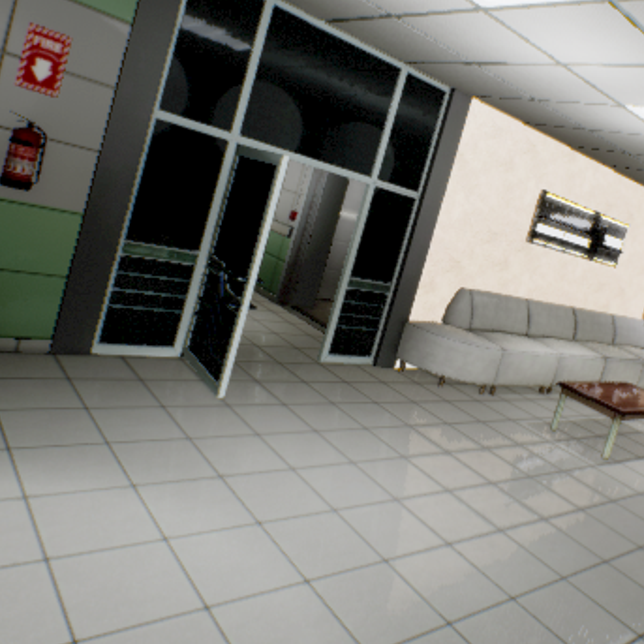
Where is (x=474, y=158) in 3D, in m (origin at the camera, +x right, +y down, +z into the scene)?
(1.84, -1.97, 6.83)

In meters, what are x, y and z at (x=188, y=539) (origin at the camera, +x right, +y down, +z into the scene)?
(-0.60, 1.03, 3.24)

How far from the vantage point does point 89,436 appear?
4.03 metres

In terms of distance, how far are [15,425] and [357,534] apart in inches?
82.4

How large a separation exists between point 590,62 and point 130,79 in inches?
138

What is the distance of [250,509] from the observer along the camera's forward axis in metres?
3.61

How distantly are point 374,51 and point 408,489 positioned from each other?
412cm

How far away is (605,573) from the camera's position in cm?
371

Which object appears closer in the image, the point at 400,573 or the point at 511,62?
the point at 400,573

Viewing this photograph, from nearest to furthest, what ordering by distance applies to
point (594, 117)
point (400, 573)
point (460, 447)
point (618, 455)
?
point (400, 573)
point (460, 447)
point (594, 117)
point (618, 455)

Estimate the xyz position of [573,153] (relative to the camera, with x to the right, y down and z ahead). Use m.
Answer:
(3.56, -2.39, 7.80)

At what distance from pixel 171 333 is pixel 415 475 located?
2.56m

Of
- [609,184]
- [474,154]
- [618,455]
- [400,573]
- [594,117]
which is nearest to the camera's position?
[400,573]

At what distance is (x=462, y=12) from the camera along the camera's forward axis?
393 cm

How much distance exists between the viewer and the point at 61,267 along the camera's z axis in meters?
5.02

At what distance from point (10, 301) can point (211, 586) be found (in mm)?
2989

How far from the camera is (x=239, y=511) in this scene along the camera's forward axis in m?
3.57

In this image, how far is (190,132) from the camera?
5160 mm

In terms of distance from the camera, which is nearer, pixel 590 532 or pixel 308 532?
pixel 308 532

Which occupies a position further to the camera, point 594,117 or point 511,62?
point 594,117

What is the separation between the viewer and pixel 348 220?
1009cm

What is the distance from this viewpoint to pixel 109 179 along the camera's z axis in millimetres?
4930

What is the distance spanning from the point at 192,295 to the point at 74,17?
2363 mm
